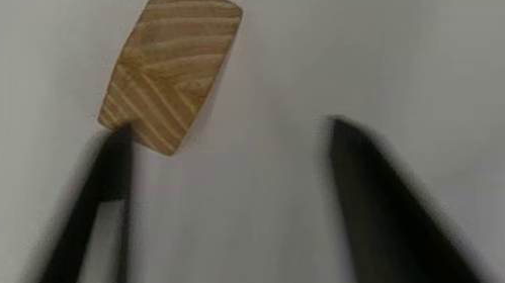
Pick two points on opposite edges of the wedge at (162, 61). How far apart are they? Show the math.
Physical size ≈ 2.6 cm
Opposite edges: (124, 42), (214, 87)
Size in the image = √((214 - 124)² + (87 - 42)²) = 101 px
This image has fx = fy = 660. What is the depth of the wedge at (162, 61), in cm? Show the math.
Depth = focal length × physical size / size in the image = 660 × 2.6 / 101 = 17.0 cm
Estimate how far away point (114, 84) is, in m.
0.174
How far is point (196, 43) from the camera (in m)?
0.174
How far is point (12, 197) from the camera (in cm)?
20.2
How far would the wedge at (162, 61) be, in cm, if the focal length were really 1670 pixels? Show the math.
Depth = focal length × physical size / size in the image = 1670 × 2.6 / 101 = 43.0 cm
